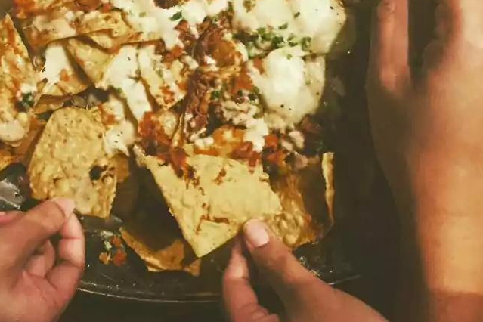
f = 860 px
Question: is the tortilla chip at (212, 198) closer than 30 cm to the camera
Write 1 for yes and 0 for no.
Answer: 0

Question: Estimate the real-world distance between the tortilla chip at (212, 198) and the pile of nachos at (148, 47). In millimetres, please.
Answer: 83 mm

